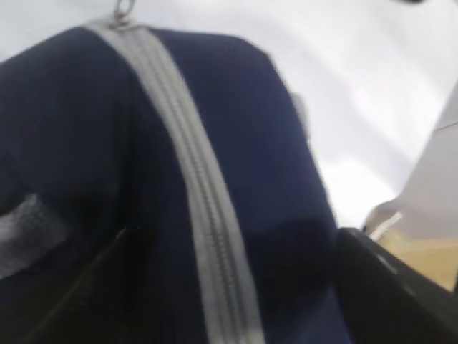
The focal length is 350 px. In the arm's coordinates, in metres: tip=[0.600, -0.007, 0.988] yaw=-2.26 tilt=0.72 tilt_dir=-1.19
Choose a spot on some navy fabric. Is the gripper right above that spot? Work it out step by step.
Navy fabric: at (265, 188)
Going straight down, the gripper lands at: (235, 253)
Offset right in the picture ≈ 0.000 m
Offset up in the picture ≈ 0.019 m
Picture right, in the arm's axes = (cos(yaw), sin(yaw)) = (cos(-2.26), sin(-2.26)) = (-0.636, -0.772)
Picture up, in the arm's axes = (-sin(yaw), cos(yaw)) = (0.772, -0.636)
Move = offset right × picture right + offset up × picture up = 0.000 × (-0.636, -0.772) + 0.019 × (0.772, -0.636) = (0.015, -0.012) m
Goal = tip + move = (0.600, -0.007) + (0.015, -0.012) = (0.615, -0.019) m
Distance to move = √(0.015² + (-0.012)²) = 0.019 m
Lined up (within 0.02 m)? 0.019 < 0.02, so yes
